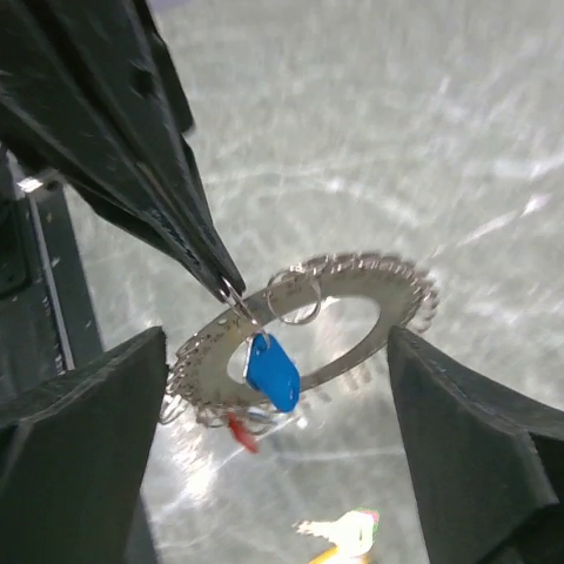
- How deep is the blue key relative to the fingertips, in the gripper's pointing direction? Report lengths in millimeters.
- 14mm
